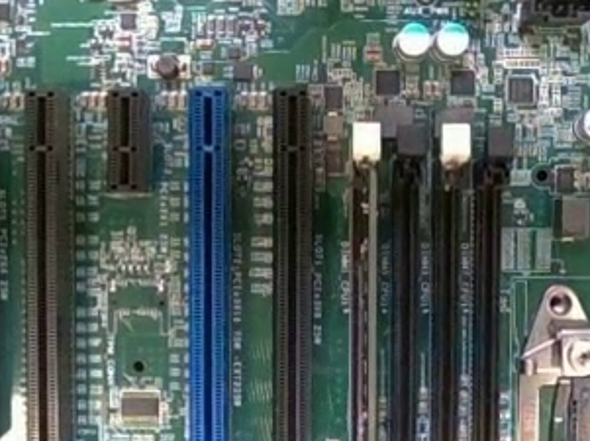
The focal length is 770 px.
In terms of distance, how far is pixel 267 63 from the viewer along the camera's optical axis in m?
0.197

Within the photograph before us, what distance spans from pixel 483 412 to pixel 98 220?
109 mm

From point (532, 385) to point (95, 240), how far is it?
11.7cm

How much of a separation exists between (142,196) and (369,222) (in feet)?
0.192

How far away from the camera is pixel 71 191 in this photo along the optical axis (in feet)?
0.653

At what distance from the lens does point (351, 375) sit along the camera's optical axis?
194 mm

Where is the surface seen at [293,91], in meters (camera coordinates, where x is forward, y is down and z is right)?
(0.190, -0.032, 0.000)

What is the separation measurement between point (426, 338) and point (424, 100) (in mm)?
60

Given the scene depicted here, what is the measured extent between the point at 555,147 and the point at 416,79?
3.9 cm

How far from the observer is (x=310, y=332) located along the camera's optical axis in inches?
7.65

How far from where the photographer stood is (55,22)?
199mm

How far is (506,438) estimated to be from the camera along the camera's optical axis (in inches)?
7.59

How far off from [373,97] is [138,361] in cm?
9.0

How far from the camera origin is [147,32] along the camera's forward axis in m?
0.199

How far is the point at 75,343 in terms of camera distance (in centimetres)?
19.9

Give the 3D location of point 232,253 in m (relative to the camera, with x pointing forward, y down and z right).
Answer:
(0.197, 0.009, -0.016)

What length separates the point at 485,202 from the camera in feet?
0.627

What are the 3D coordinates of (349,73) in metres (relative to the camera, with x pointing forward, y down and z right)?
(0.196, -0.037, 0.014)
